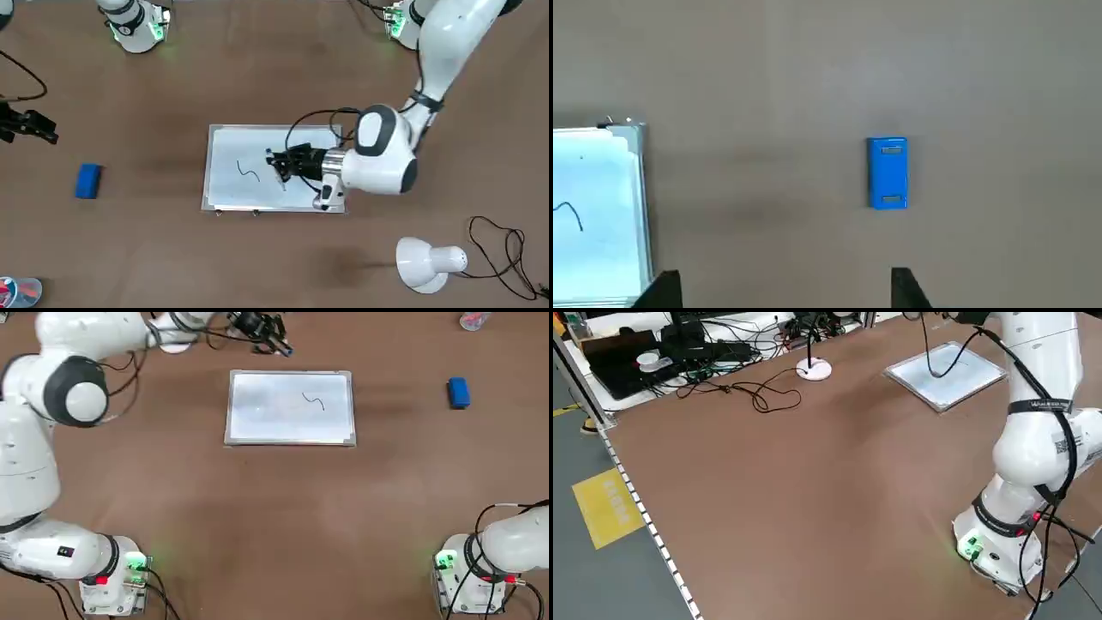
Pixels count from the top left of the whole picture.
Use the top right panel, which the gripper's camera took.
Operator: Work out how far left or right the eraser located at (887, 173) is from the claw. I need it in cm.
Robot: I'd say 12.3 cm right.
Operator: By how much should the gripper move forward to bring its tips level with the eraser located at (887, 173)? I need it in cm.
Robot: Approximately 37.1 cm.
